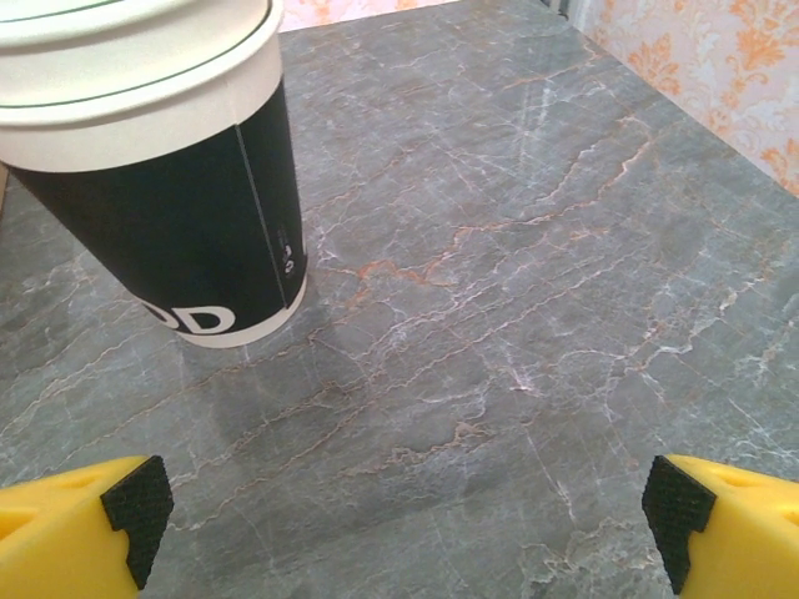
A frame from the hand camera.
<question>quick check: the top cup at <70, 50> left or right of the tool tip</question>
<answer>It's left for the top cup at <70, 50>.</answer>
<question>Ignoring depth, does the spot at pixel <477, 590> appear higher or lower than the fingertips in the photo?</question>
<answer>In the photo, the spot at pixel <477, 590> appears lower than the fingertips.</answer>
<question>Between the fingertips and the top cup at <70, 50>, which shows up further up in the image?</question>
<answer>In the image, the top cup at <70, 50> appears further up.</answer>
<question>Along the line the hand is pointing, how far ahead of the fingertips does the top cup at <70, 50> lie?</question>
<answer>46 mm ahead.</answer>
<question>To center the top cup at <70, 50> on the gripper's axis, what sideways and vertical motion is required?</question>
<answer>The gripper should go 71 mm left and 74 mm up.</answer>
